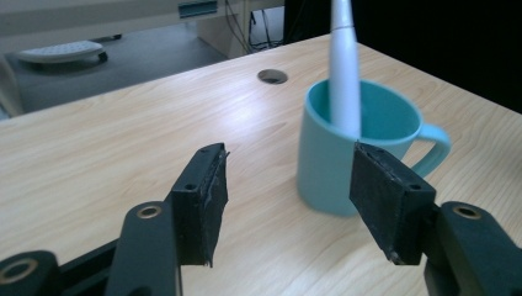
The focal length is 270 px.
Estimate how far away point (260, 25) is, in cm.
185.4
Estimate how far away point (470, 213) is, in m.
0.064
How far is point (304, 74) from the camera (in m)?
0.440
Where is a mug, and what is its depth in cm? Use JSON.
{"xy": [345, 158], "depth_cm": 20.2}
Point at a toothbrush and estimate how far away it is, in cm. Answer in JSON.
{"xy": [344, 68], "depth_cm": 21.4}
